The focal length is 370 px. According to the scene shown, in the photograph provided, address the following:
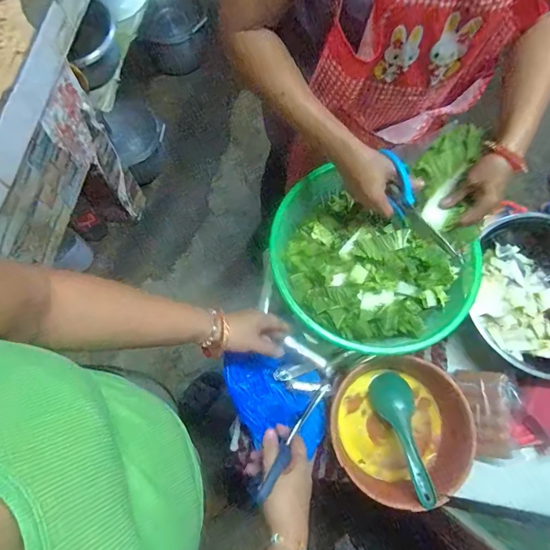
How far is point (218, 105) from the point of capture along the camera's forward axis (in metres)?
1.467

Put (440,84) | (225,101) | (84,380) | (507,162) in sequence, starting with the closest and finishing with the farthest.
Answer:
(84,380) < (507,162) < (440,84) < (225,101)

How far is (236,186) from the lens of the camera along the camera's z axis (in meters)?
1.600

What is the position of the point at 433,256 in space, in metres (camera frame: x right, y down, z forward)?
(0.259, -0.031, 0.602)

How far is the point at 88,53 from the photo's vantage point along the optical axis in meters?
0.965

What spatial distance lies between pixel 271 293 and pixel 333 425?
0.261m

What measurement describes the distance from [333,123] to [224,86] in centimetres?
111.8

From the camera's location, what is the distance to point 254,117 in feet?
4.895

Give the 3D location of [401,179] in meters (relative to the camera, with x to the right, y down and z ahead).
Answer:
(0.175, -0.133, 0.511)

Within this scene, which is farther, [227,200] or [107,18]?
[227,200]

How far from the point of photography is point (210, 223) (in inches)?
60.40

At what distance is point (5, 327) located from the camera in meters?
0.331

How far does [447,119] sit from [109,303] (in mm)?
582

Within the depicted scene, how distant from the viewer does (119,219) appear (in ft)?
4.758

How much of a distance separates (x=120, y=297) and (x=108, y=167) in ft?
2.923

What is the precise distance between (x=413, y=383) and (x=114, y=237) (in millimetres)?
1279

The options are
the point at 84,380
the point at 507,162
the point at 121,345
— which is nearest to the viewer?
the point at 84,380

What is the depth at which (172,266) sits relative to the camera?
1.495 metres

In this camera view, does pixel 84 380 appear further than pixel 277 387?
No

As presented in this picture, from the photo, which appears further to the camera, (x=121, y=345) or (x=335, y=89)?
(x=335, y=89)

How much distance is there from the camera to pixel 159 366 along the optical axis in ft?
4.347

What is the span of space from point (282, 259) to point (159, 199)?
108.0 cm

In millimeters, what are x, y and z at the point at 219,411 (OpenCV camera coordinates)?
(-185, 454, 1227)
